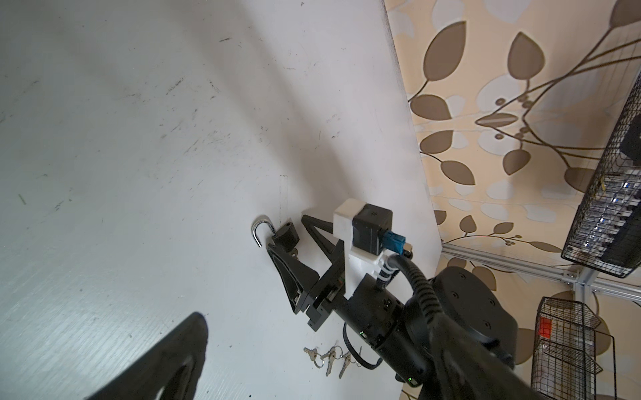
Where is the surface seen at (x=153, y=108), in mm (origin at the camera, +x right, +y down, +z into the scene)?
(-137, -70, 183)

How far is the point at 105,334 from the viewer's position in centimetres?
17.5

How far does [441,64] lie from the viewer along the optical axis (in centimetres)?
48.2

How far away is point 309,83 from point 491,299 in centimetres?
30.2

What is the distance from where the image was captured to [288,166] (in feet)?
0.96

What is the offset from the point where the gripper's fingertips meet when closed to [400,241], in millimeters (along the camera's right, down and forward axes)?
(68, -19, 92)

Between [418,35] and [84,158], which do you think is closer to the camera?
[84,158]

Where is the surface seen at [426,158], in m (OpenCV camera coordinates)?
(0.328, -0.120, 0.692)

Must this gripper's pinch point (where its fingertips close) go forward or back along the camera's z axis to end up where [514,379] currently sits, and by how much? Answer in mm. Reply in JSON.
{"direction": "back", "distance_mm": 33}

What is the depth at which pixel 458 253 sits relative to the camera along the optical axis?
37.43 inches

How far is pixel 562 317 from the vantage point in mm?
689

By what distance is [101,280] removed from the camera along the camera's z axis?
0.17 meters

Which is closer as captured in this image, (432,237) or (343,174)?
(343,174)

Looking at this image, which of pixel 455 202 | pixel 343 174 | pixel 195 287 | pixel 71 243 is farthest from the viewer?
pixel 455 202

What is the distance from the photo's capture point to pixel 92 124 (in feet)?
0.52

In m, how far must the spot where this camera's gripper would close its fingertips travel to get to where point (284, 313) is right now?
0.25

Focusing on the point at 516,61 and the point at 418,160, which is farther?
the point at 418,160

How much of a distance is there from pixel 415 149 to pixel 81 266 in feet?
2.15

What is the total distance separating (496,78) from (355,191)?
1.199 ft

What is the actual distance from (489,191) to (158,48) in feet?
2.65

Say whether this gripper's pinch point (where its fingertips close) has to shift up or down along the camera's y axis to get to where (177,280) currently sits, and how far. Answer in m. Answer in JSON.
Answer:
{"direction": "down", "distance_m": 0.020}

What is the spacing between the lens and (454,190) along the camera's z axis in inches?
28.82

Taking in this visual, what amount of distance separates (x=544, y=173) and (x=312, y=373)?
680mm

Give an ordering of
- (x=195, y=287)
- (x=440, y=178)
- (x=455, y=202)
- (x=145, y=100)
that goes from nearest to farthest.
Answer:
1. (x=145, y=100)
2. (x=195, y=287)
3. (x=440, y=178)
4. (x=455, y=202)

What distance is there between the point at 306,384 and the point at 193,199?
336 millimetres

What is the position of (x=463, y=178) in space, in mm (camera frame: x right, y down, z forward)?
(437, -60, 682)

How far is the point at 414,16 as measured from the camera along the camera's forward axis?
44.4cm
